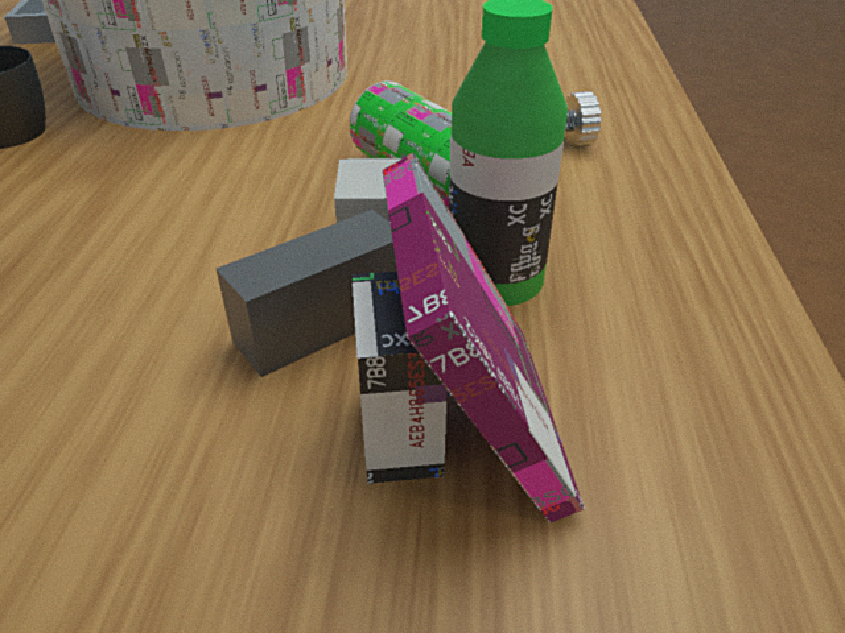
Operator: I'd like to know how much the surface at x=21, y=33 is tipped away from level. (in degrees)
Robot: ~90°
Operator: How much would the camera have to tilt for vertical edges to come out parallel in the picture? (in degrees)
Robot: ~39°
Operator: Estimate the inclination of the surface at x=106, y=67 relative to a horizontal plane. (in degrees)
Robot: ~89°
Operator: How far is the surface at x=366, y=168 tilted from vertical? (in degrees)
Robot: ~90°
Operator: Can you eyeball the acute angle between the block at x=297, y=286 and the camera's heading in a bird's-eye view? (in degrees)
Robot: ~53°
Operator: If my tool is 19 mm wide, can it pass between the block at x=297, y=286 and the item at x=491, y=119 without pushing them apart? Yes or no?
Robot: yes
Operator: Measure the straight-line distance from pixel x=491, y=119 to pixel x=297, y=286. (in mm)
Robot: ~114 mm
